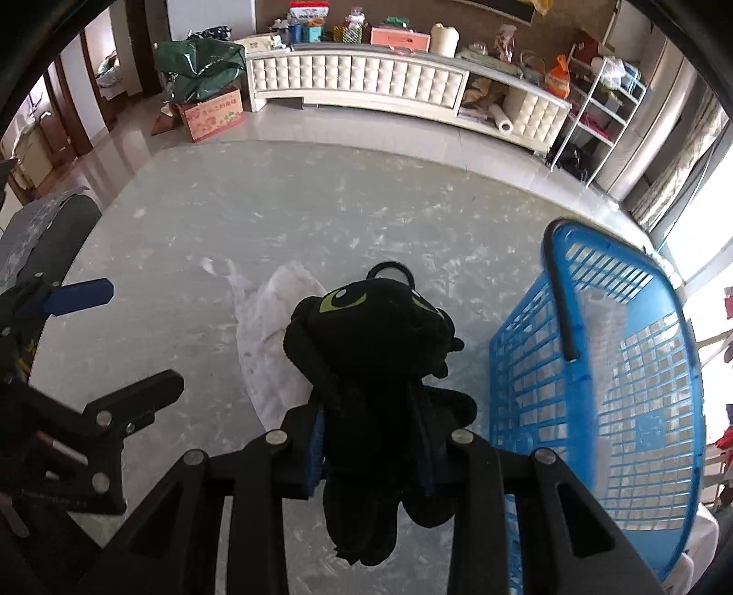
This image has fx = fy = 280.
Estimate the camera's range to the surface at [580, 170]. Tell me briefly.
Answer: Roughly 1097 millimeters.
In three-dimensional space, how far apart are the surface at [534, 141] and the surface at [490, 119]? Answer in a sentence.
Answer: I get 265 millimeters.
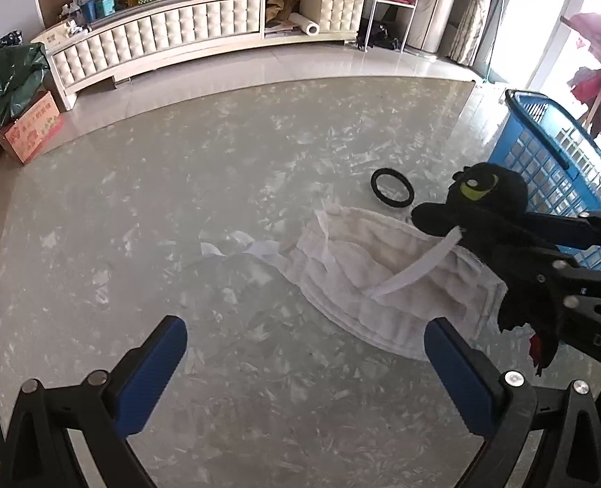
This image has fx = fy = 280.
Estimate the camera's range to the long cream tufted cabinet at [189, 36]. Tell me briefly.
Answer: Roughly 978 millimeters.
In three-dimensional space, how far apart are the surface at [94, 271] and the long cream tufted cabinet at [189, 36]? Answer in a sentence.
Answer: I get 1305 millimeters.
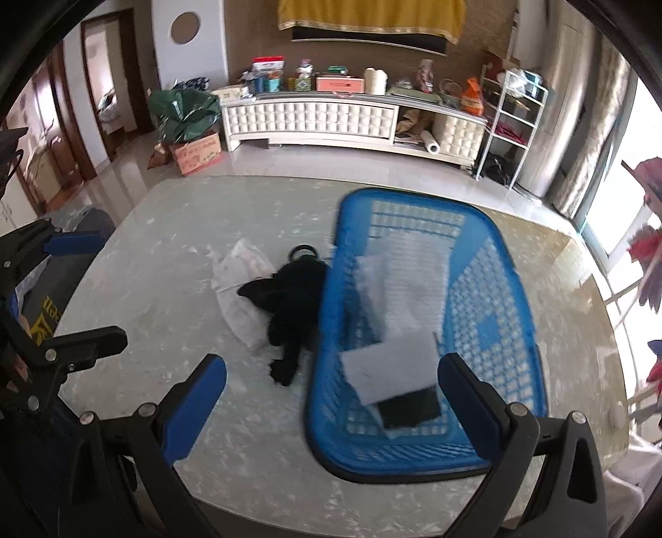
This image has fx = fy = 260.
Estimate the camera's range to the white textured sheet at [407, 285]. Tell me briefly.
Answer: Roughly 264 millimeters.
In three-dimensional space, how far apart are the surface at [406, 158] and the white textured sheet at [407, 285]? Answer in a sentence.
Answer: I get 1466 millimeters.
